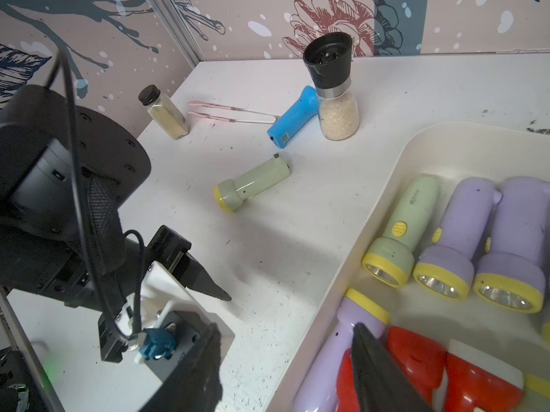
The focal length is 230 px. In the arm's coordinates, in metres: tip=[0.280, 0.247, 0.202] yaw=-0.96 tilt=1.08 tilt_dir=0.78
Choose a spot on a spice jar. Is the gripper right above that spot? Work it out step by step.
Spice jar: at (328, 53)
Going straight down, the gripper lands at: (337, 353)
Error right in the image ≈ 0.036 m, after correcting for the viewing angle (in raw pixels, the point is left of the landing spot)
Error up in the image ≈ 0.307 m
Image right, in the arm's axes = (cos(yaw), sin(yaw)) = (cos(-0.96), sin(-0.96)) = (0.574, -0.819)
Image up, in the arm's axes = (-sin(yaw), cos(yaw)) = (0.819, 0.574)
Move = error right × image right + error up × image up = 0.036 × (0.574, -0.819) + 0.307 × (0.819, 0.574) = (0.272, 0.147) m
New position = tip + move = (0.280, 0.247) + (0.272, 0.147) = (0.552, 0.394) m
Length of the move = √(0.272² + 0.147²) = 0.309 m
Lined up (within 0.02 m)? 0.309 ≥ 0.02, so no
